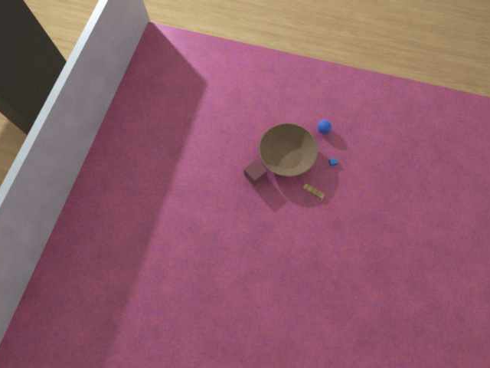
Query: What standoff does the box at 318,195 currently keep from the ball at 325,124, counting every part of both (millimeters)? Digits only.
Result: 158
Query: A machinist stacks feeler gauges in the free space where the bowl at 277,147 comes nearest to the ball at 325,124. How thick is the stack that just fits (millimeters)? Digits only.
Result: 40
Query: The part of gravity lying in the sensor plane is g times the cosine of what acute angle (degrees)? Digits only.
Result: 69
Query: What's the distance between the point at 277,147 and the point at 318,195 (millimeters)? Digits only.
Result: 178
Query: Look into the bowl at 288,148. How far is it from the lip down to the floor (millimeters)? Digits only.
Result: 39
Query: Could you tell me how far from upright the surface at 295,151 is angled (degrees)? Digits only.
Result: 90
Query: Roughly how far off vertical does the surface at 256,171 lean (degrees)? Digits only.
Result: 90
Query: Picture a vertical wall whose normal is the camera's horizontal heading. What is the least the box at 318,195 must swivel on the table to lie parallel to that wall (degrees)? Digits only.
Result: 32
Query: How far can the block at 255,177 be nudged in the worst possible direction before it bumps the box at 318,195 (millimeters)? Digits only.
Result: 102
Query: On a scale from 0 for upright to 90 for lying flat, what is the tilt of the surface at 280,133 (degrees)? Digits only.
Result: 46
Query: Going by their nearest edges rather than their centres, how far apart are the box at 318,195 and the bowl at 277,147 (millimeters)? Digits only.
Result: 32
